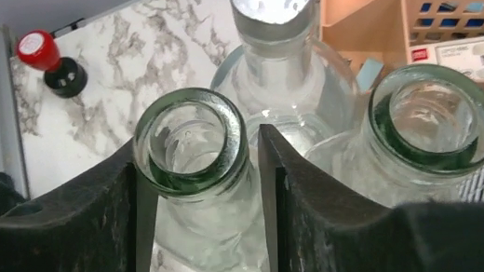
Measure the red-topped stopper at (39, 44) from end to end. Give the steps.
Physical size ≈ 3.7 cm
Edges: (39, 30), (39, 69)
Apparent size = 69 - 30 = 39 px
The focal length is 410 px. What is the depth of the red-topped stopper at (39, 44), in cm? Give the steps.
Distance from the camera = focal length * physical size / apparent size = 410 * 3.7 / 39 = 38.9 cm
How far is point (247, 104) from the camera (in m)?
0.199
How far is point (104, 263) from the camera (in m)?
0.074
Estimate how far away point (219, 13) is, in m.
0.451
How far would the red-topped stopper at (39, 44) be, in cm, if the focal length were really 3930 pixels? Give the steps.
Distance from the camera = focal length * physical size / apparent size = 3930 * 3.7 / 39 = 372.8 cm
